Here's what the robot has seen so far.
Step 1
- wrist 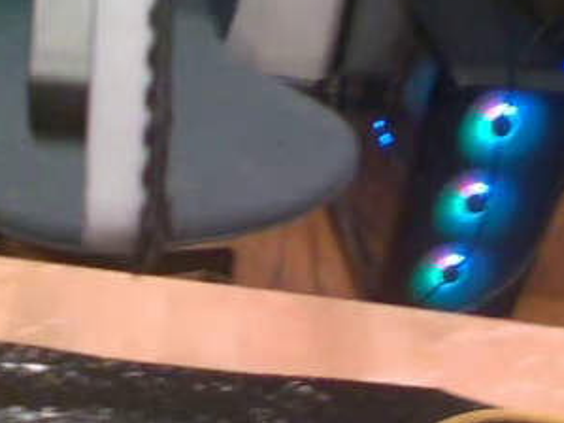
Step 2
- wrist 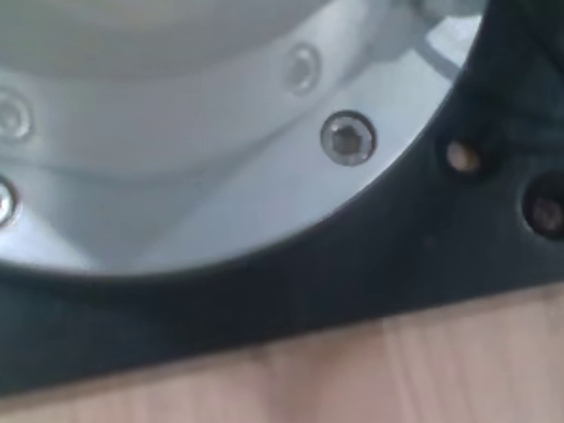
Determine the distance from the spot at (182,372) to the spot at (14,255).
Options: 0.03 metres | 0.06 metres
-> 0.03 metres
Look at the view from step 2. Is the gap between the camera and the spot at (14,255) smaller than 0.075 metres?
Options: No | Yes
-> No
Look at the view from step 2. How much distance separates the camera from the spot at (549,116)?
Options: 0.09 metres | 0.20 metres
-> 0.20 metres
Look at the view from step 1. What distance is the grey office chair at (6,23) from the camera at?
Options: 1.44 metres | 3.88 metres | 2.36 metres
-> 1.44 metres
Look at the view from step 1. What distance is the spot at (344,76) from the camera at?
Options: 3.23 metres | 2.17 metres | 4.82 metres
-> 2.17 metres
